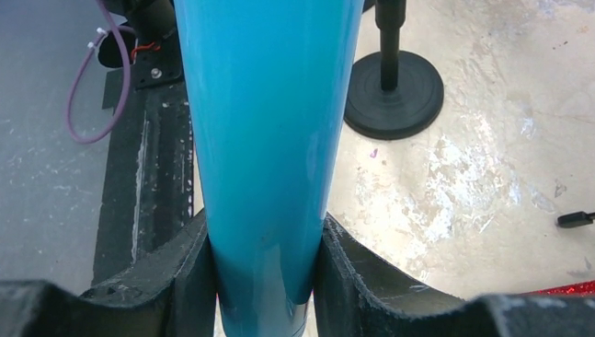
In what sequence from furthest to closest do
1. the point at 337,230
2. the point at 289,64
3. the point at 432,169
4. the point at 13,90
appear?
the point at 13,90, the point at 432,169, the point at 337,230, the point at 289,64

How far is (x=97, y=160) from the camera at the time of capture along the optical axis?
472mm

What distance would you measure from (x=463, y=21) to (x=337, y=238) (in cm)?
44.2

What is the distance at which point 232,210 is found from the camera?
0.094 metres

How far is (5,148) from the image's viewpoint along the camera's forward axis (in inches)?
20.21

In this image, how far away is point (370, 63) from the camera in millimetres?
444

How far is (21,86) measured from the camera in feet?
1.853

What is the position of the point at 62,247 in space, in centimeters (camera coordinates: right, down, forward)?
(-26.2, 8.8, 42.6)

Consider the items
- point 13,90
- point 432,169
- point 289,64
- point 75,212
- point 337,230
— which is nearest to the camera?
point 289,64

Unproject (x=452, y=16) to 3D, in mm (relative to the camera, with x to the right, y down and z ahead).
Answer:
(180, -177, 474)

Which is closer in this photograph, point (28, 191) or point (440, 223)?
point (440, 223)

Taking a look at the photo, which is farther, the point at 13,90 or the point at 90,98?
the point at 13,90

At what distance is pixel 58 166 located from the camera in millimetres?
480

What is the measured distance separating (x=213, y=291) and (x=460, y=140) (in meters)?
0.342

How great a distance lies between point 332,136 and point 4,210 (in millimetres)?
532

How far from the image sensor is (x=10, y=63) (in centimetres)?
59.4

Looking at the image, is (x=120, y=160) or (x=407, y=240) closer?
(x=407, y=240)

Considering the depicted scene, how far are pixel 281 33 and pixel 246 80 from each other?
0.035 feet

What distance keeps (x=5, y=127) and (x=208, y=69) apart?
60.8cm

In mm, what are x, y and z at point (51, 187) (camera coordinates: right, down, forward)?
(-301, 23, 467)

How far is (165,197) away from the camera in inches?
17.09

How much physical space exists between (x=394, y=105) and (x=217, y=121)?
0.362m

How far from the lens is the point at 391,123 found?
0.411m
